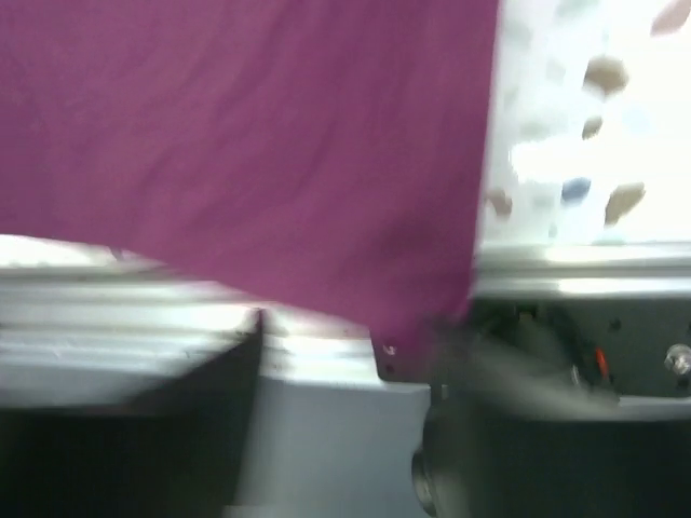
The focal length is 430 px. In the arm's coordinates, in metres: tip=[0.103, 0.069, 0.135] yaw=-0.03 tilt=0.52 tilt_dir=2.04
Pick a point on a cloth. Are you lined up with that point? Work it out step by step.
Cloth: pixel (282, 150)
Spot straight below the gripper: (400, 223)
Offset right in the image ≈ -0.068 m
Offset up in the image ≈ 0.038 m
Image right, in the arm's axes = (cos(yaw), sin(yaw)) = (cos(-0.03), sin(-0.03)) = (1.000, -0.030)
Image up, in the arm's axes = (-sin(yaw), cos(yaw)) = (0.030, 1.000)
Move = offset right × image right + offset up × image up = -0.068 × (1.000, -0.030) + 0.038 × (0.030, 1.000) = (-0.067, 0.040) m
Goal = tip + move = (0.103, 0.069) + (-0.067, 0.040) = (0.036, 0.109) m
Distance to move = √((-0.067)² + 0.040²) = 0.078 m
Lined up (within 0.02 m)? 0.078 ≥ 0.02, so no
